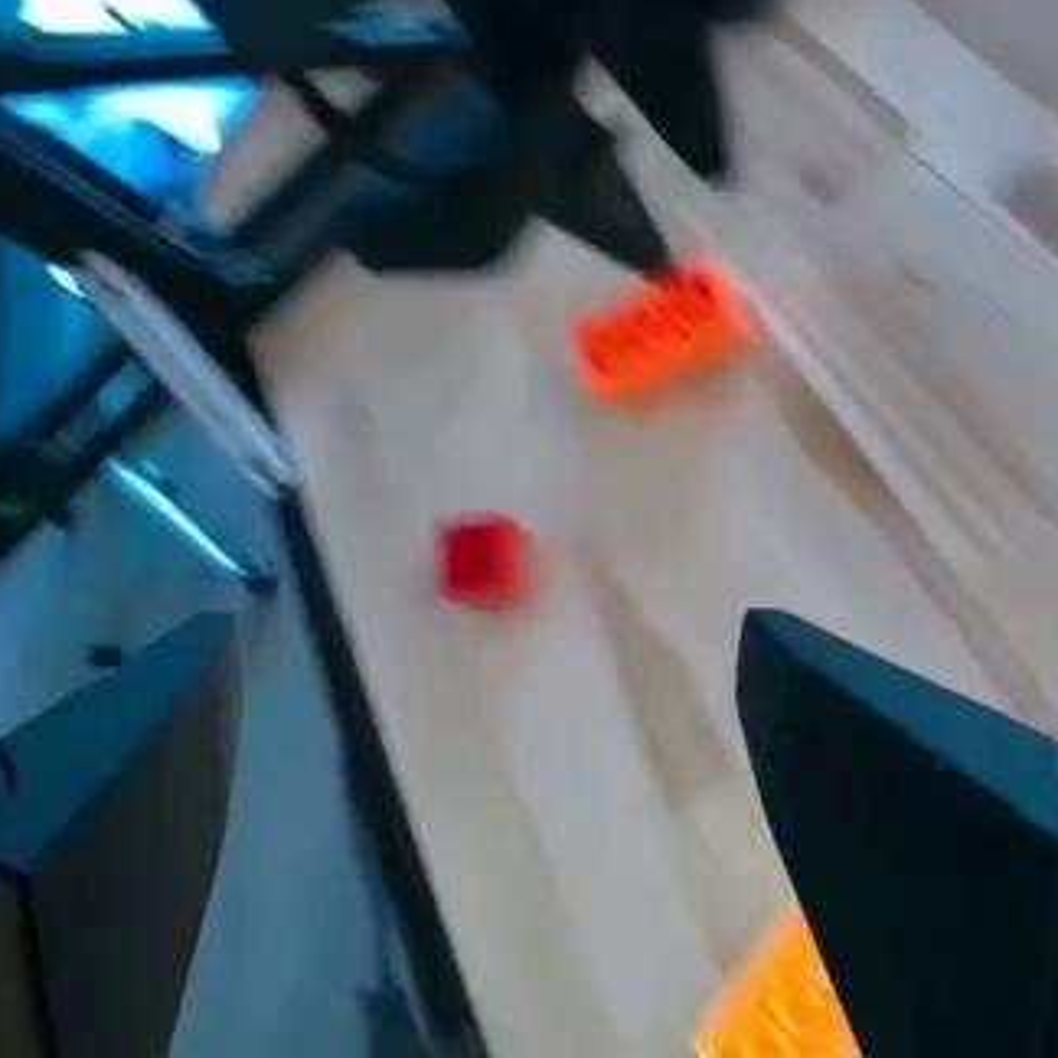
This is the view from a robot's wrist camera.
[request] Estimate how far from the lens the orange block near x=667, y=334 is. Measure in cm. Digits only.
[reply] 42.1
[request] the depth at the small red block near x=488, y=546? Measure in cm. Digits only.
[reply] 43.5
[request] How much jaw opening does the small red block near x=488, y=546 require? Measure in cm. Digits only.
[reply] 3.8
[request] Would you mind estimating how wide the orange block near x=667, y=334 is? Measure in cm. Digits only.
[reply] 3.9
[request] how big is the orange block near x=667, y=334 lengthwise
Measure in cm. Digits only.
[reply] 6.8
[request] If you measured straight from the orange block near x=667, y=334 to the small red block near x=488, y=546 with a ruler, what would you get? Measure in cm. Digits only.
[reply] 11.1
